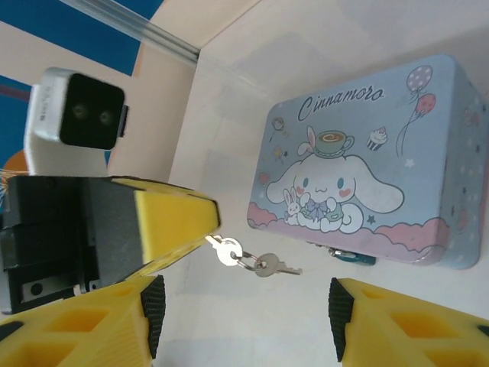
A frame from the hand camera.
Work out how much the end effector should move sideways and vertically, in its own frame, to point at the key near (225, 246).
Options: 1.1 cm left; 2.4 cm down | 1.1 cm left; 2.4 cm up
1.1 cm left; 2.4 cm down
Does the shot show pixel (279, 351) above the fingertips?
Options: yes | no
no
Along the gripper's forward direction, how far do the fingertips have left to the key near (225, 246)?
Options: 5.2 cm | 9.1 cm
5.2 cm
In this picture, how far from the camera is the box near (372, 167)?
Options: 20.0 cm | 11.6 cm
20.0 cm
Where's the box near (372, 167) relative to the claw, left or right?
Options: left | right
right
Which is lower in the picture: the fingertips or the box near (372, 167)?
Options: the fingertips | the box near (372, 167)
the fingertips
